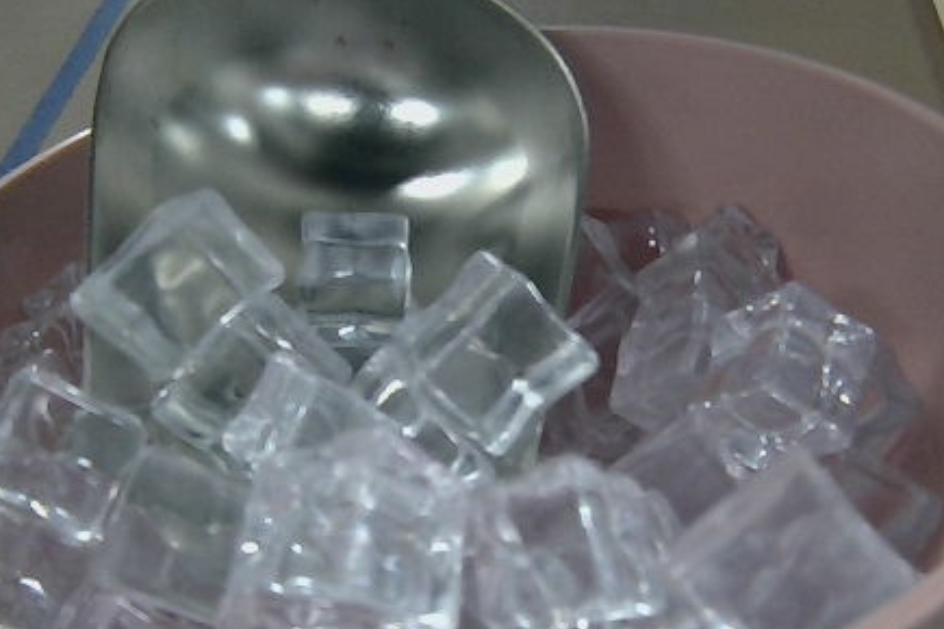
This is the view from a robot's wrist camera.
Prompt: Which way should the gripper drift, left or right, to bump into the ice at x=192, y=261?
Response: left

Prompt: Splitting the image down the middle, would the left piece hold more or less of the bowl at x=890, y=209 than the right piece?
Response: less

